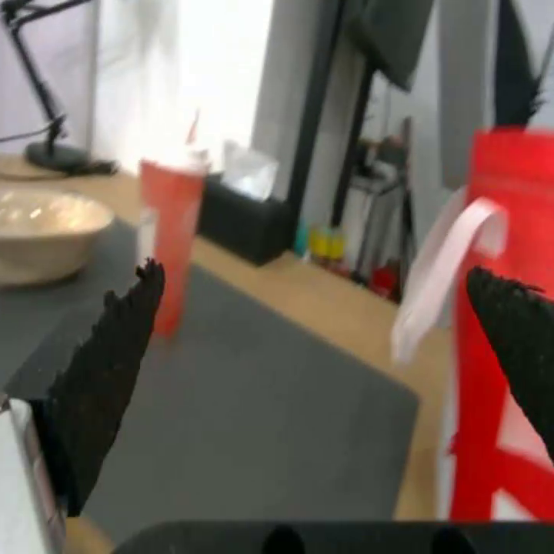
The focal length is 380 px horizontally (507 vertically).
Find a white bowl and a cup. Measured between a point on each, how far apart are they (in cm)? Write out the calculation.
White bowl: pixel (19, 235), depth ≈ 43.8 cm
Cup: pixel (171, 187), depth ≈ 42.7 cm
Difference in the image plane ≈ 18.7 cm
Depth difference = 43.8 − 42.7 = 1.1 cm
Straight-line distance = √(difference in the image plane² + depth difference²) = √(18.7² + 1.1²) = 18.7 cm
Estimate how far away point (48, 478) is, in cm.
7.4
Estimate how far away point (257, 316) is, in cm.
60.6
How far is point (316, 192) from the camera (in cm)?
130.9
